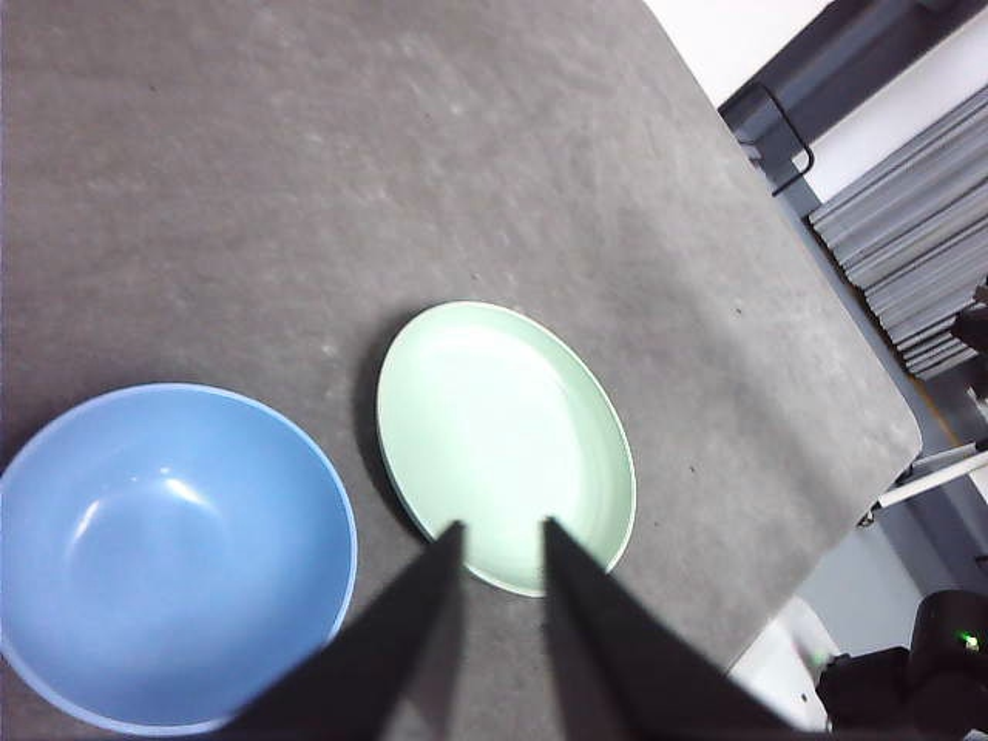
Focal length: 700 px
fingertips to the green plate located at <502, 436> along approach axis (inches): 12.3
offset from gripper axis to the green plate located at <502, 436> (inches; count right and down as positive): -0.1, 5.1
